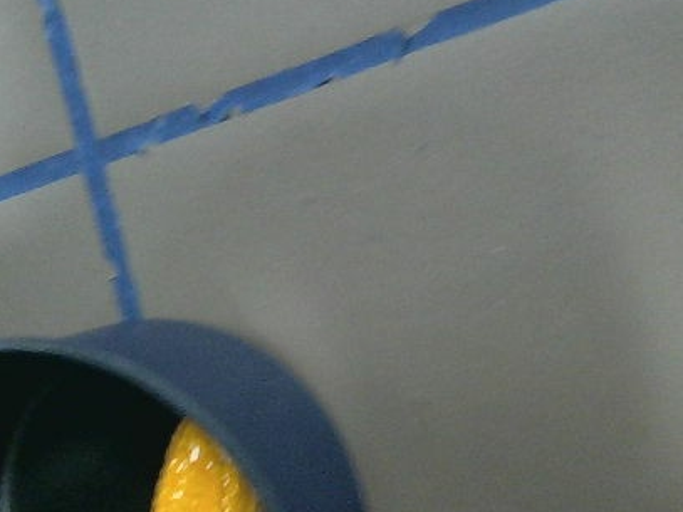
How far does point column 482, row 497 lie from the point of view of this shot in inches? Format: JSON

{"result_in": 10.7}

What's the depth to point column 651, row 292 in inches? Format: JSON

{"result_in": 10.0}

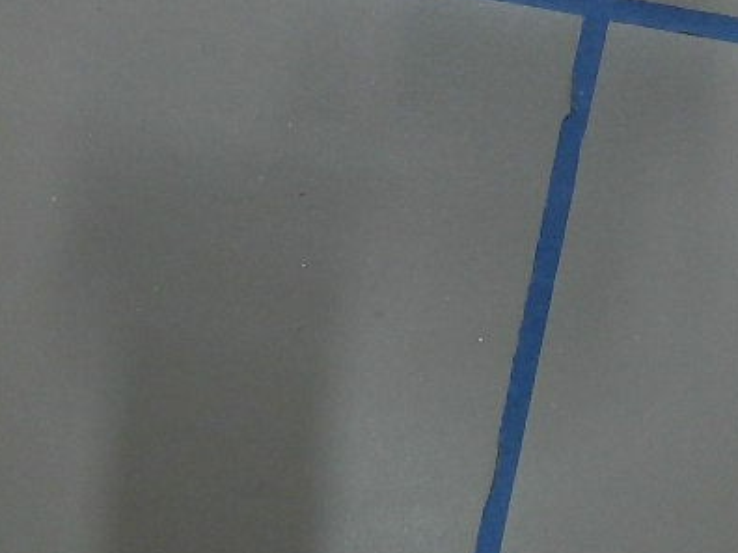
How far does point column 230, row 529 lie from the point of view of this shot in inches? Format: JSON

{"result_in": 14.1}

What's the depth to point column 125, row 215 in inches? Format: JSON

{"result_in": 13.9}

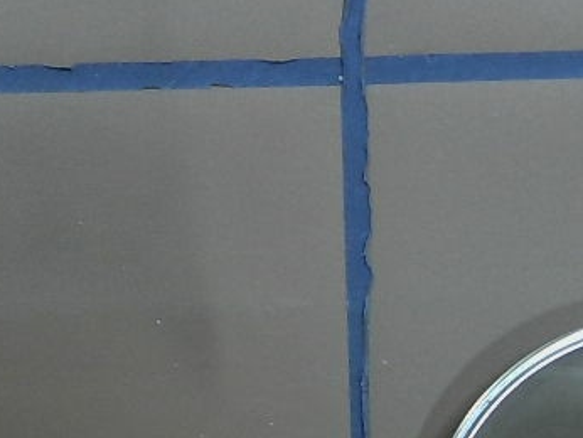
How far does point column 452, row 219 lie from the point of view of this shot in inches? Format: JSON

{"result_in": 10.9}

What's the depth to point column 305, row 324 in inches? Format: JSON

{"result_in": 10.8}

